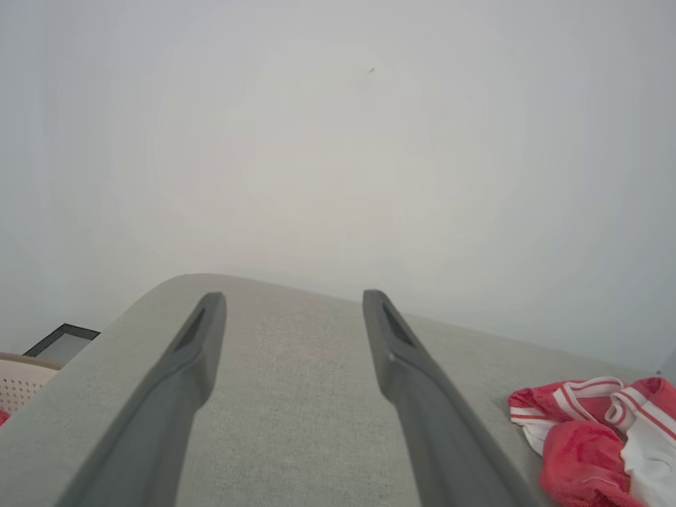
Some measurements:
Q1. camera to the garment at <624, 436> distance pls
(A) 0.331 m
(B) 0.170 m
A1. A

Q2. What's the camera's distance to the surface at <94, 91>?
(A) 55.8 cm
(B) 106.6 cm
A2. A

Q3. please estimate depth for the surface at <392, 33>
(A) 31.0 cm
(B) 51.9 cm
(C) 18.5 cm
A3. B

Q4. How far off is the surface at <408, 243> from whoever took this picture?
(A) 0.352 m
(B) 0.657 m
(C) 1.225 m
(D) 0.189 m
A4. B

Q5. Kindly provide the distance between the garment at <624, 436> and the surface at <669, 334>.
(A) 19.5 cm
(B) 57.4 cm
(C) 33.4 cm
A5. B

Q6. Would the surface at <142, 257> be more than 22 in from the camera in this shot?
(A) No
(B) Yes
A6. B

